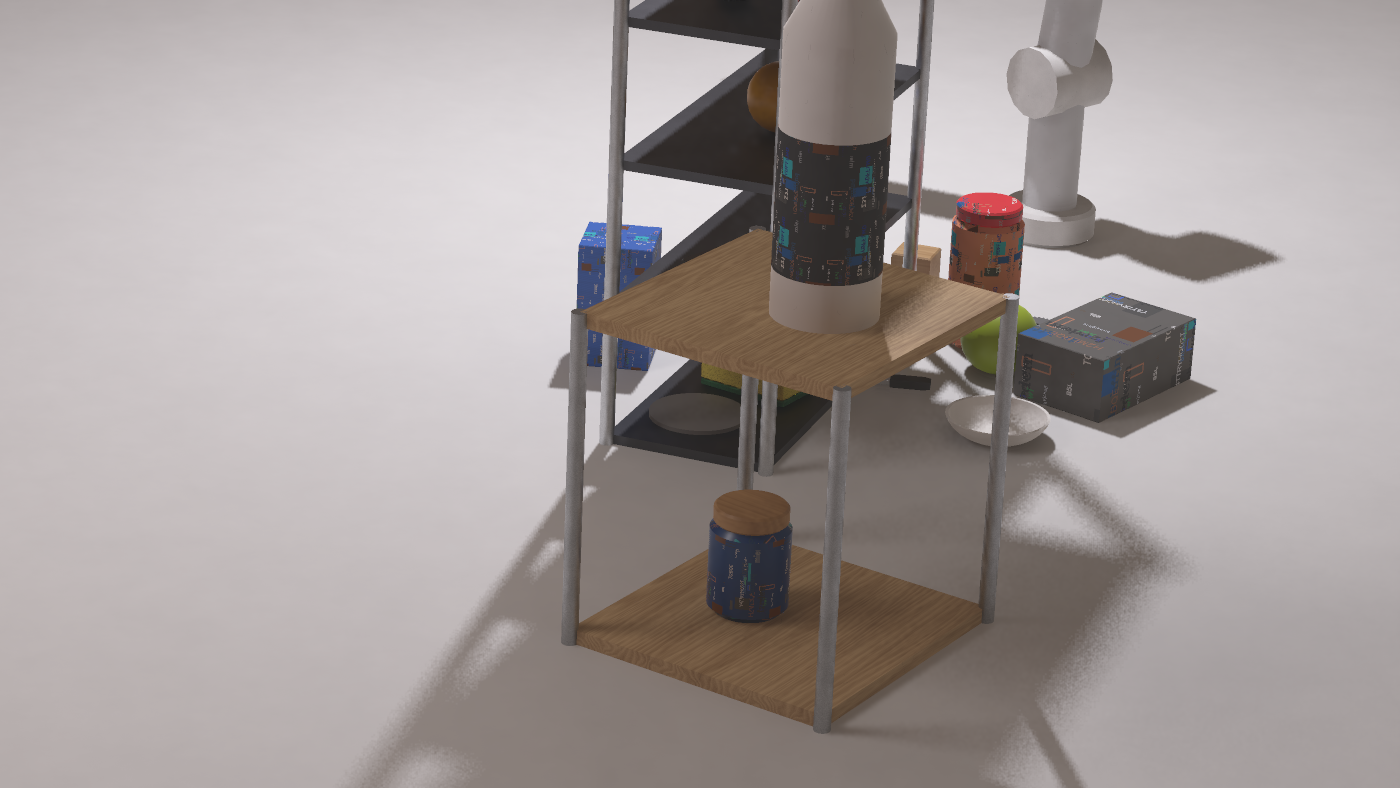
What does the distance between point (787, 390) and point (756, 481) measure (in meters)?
0.162

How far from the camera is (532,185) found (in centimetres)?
412.1

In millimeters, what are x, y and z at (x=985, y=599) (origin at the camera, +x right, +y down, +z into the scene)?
(237, 171, 3139)

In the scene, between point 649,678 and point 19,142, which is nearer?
point 649,678

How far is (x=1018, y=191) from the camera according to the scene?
159.92 inches

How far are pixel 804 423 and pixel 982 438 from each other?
0.547 feet

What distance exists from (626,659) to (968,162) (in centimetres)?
134.1

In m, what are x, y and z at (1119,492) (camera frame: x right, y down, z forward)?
(0.379, 0.089, 3.412)

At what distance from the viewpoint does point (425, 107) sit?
4.357 m

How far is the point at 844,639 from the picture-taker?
3.080 meters

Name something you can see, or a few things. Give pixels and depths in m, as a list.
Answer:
- USB stick [908, 382]: 3.617 m
- coaster [696, 413]: 3.508 m

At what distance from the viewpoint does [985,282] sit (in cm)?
368.3

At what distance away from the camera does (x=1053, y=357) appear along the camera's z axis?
3.574 meters

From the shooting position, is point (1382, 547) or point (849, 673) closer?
point (849, 673)

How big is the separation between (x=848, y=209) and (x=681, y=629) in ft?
1.304

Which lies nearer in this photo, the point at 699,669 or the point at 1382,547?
the point at 699,669

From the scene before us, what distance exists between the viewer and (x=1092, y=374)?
3.550 meters

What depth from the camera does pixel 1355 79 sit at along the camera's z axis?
4.607m
